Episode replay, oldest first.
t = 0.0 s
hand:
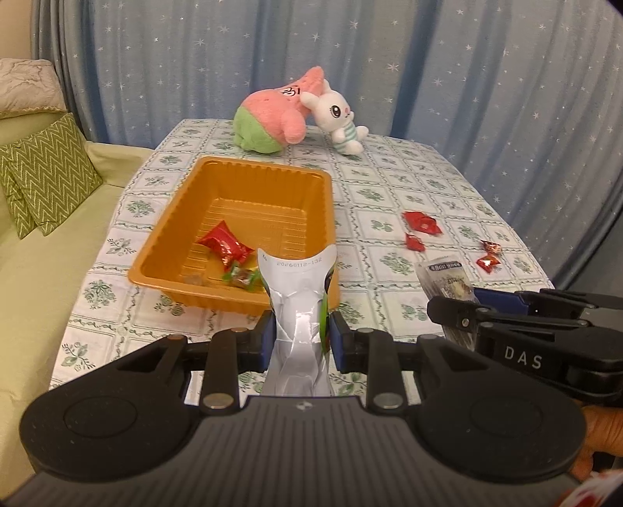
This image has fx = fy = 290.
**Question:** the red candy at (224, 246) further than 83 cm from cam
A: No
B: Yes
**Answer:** A

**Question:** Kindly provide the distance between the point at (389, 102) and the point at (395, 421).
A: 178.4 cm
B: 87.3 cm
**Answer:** B

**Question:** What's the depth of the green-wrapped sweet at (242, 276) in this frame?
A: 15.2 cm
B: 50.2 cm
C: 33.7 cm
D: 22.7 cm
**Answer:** C

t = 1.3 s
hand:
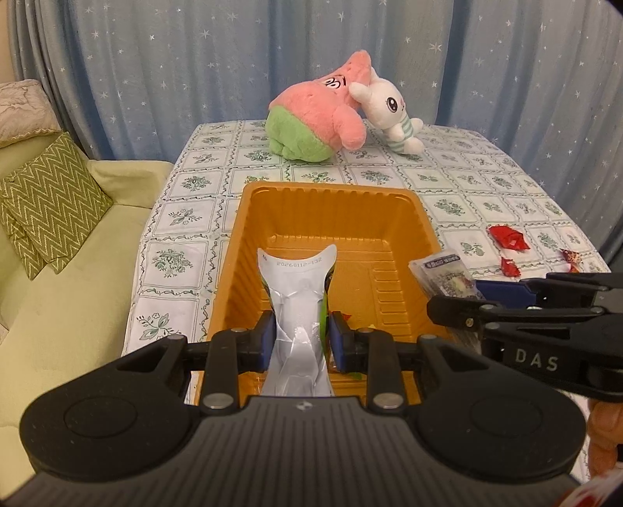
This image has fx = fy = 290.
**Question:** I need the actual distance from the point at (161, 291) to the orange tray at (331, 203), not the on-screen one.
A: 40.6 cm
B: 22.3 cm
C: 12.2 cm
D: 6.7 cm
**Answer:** B

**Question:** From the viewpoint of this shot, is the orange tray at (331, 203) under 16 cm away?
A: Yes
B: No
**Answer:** B

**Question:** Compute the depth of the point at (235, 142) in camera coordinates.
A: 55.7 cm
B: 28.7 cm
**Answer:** A

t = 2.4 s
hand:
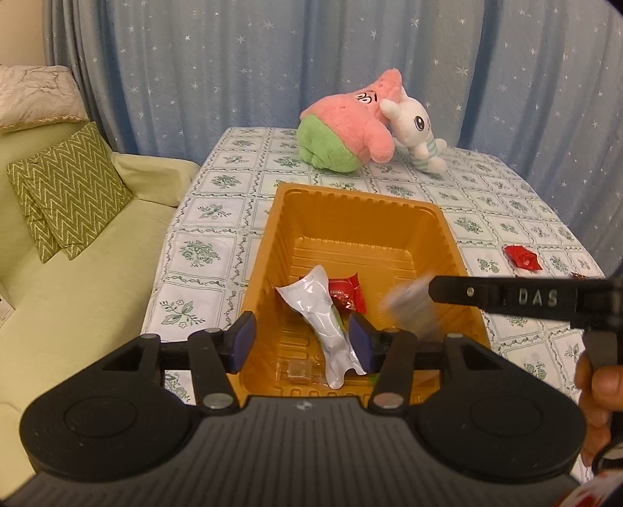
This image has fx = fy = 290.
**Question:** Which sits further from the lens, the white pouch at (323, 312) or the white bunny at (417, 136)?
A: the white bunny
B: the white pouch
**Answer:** A

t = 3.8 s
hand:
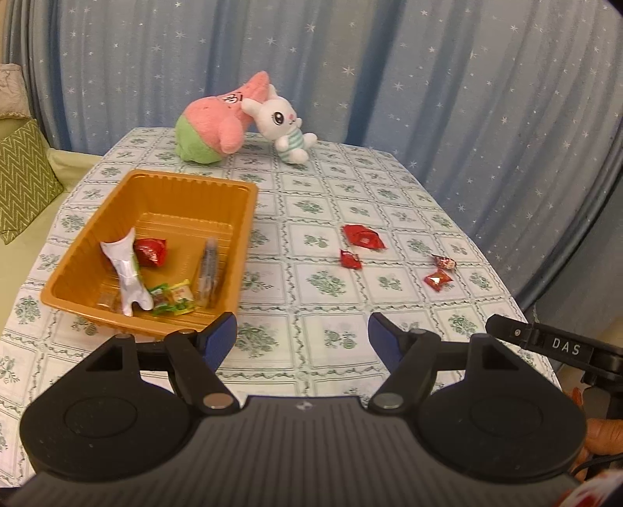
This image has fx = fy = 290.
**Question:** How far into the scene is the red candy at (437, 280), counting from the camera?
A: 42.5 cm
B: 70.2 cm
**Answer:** A

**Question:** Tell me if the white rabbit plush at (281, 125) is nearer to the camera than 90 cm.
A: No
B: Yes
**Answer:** B

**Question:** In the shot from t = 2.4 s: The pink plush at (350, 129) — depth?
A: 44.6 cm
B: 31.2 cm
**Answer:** A

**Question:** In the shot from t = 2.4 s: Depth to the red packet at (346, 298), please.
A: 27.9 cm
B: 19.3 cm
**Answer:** A

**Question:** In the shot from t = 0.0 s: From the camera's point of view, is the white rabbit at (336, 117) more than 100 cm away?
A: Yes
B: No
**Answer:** B

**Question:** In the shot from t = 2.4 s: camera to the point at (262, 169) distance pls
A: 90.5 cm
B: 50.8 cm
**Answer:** B

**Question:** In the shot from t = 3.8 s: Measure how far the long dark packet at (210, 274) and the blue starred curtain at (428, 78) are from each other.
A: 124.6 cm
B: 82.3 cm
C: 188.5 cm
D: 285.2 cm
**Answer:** B

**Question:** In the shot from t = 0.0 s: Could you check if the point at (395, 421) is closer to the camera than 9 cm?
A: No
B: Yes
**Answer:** B

